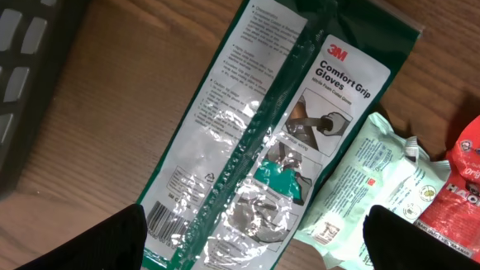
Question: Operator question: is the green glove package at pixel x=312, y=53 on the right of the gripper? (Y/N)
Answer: Y.

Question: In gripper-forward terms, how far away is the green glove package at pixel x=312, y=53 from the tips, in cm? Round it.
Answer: About 14 cm.

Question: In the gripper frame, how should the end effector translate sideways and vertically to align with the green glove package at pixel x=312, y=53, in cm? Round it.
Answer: Right by 5 cm / up by 3 cm.

